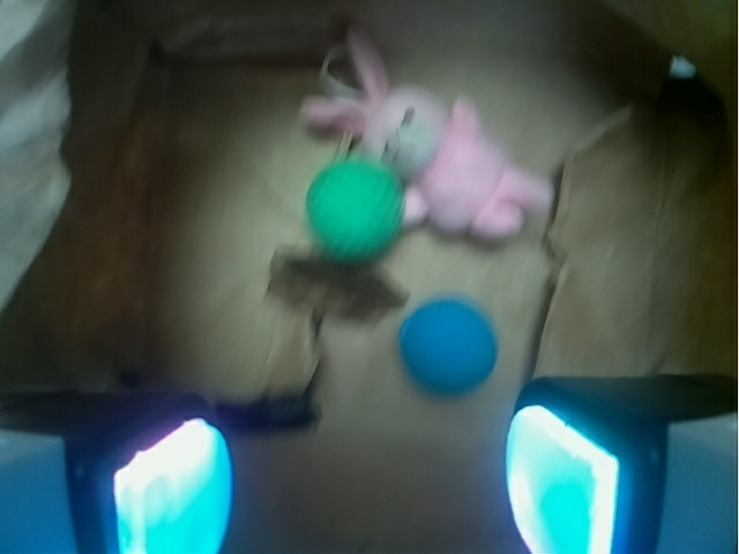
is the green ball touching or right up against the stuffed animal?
Yes, the green ball is right up against the stuffed animal.

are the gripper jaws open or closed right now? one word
Open

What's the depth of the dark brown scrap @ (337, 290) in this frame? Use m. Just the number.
0.153

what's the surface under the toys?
creased brown paper or cardboard

